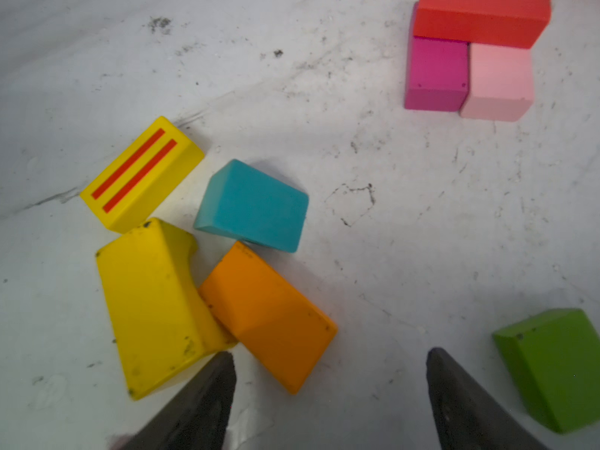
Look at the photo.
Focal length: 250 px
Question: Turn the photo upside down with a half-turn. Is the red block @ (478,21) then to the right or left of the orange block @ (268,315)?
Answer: Left

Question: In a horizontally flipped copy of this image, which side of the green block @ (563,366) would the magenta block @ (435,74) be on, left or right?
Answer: Right

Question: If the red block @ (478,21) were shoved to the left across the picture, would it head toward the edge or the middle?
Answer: The middle

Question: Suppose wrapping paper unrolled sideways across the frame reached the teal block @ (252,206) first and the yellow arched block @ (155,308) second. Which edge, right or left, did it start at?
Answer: Right

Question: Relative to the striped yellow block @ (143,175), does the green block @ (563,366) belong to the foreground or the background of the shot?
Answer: The foreground

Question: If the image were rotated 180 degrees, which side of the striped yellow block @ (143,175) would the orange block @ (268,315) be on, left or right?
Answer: Left

